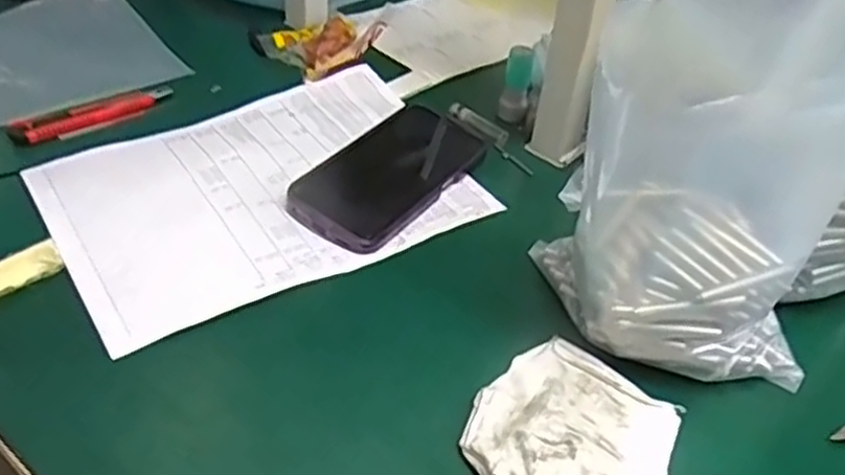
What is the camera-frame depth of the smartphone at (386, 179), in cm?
55.8
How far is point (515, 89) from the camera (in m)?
0.620
